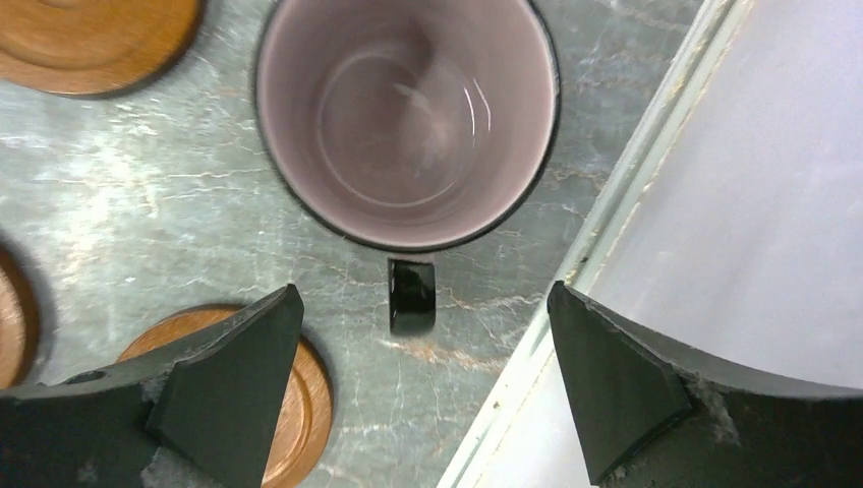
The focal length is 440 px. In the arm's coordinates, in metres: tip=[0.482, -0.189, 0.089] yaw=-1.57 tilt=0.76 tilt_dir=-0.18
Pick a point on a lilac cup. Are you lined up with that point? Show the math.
Lilac cup: pixel (407, 112)
Spot straight below the gripper: (399, 255)
Offset right in the picture ≈ 0.003 m
Offset up in the picture ≈ 0.071 m
Picture right, in the arm's axes = (cos(yaw), sin(yaw)) = (cos(-1.57), sin(-1.57)) = (0.001, -1.000)
Picture up, in the arm's axes = (-sin(yaw), cos(yaw)) = (1.000, 0.001)
Move = offset right · picture right + offset up · picture up = 0.003 · (0.001, -1.000) + 0.071 · (1.000, 0.001) = (0.071, -0.003) m
New position = tip + move = (0.482, -0.189) + (0.071, -0.003) = (0.553, -0.192) m
Length of the move = √(0.071² + (-0.003)²) = 0.071 m
Lined up (within 0.02 m)? 0.071 ≥ 0.02, so no
